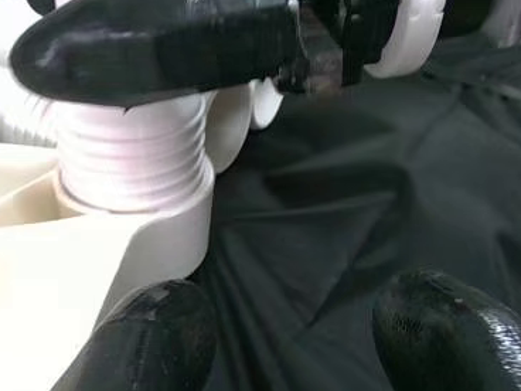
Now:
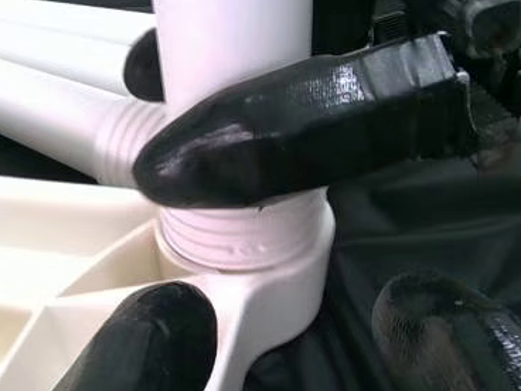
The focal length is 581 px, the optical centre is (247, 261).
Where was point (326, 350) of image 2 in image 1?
[210, 301]
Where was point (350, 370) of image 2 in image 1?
[230, 317]
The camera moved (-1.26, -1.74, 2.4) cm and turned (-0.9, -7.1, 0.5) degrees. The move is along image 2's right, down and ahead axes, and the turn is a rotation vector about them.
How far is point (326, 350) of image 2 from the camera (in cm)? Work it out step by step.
Match in image 1: (210, 301)
Lens distortion: small
With the camera's turn undone = (210, 301) rotated by (0.9, 7.1, -0.5) degrees = (282, 292)
Parallax in y = 292 - 350 = -58 px
Pixels from centre = 292 - 261 = 31 px
Depth = (focal length × move down - pixels from centre × move ahead) / parallax = (581 × (-1.74) - 31 × 2.4) / (-58) = (-1010.94 - 74.4) / (-58) = -1085.34 / (-58) = 18.7 cm
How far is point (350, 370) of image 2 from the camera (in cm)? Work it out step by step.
Match in image 1: (230, 317)
Lens distortion: small
With the camera's turn undone = (230, 317) rotated by (0.9, 7.1, -0.5) degrees = (303, 308)
Parallax in y = 308 - 370 = -62 px
Pixels from centre = 308 - 261 = 47 px
Depth = (focal length × move down - pixels from centre × move ahead) / parallax = (581 × (-1.74) - 47 × 2.4) / (-62) = (-1010.94 - 112.8) / (-62) = -1123.74 / (-62) = 18.1 cm
